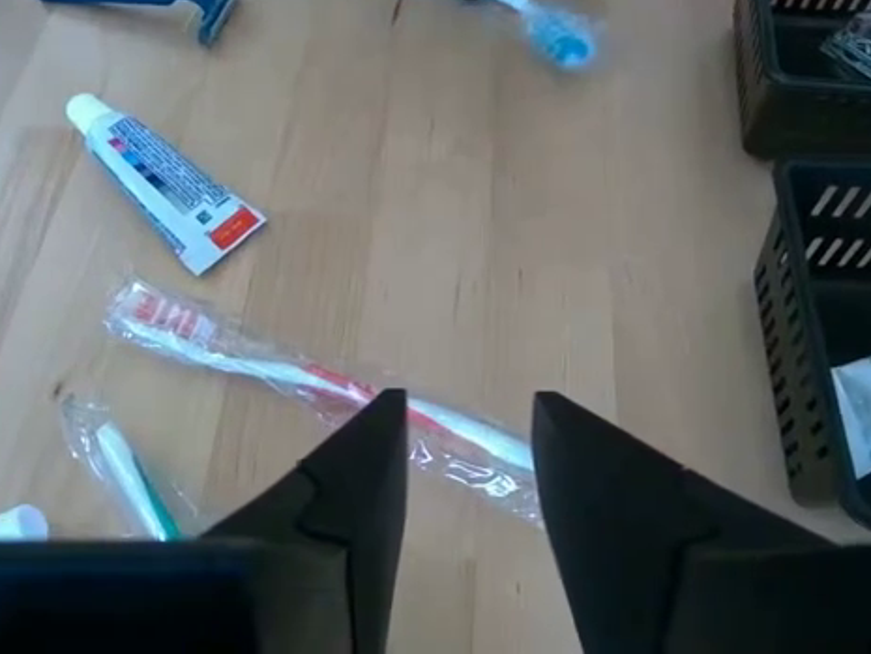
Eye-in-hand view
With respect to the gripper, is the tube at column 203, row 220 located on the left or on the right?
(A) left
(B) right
A
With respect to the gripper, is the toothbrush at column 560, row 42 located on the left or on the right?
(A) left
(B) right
B
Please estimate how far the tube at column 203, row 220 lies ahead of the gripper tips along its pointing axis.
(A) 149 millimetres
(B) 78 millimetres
A
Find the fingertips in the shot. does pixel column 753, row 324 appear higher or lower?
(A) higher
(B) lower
A
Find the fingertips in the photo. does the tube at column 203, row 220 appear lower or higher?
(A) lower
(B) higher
B
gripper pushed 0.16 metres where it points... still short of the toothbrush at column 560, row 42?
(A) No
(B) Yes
B
